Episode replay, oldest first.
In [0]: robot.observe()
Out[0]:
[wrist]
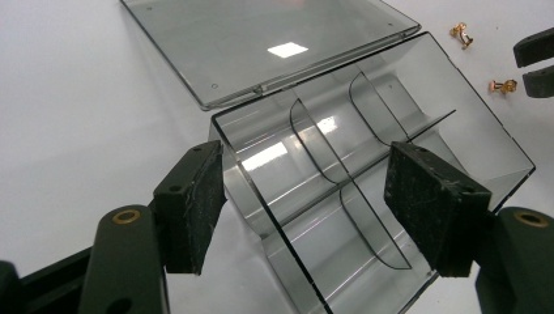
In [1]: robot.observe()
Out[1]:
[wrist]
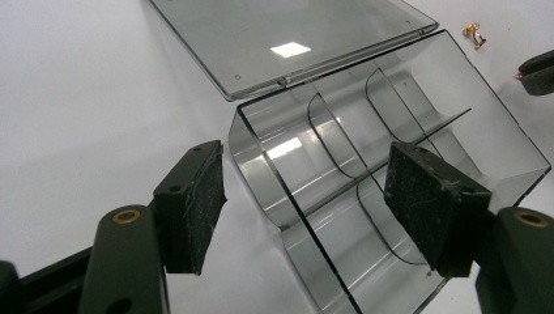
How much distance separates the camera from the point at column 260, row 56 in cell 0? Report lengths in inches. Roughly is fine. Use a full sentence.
The estimated depth of the point at column 260, row 56 in cell 0 from the camera is 8 inches.
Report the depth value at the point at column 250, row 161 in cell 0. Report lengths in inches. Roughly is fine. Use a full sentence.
The distance from the camera to the point at column 250, row 161 in cell 0 is 7 inches.
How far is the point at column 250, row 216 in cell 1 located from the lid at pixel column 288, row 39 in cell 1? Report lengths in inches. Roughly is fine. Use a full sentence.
The vector from the point at column 250, row 216 in cell 1 to the lid at pixel column 288, row 39 in cell 1 has a length of 5 inches.
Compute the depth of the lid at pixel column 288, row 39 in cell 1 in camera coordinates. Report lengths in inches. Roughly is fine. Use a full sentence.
The camera is separated from the lid at pixel column 288, row 39 in cell 1 by 9 inches.
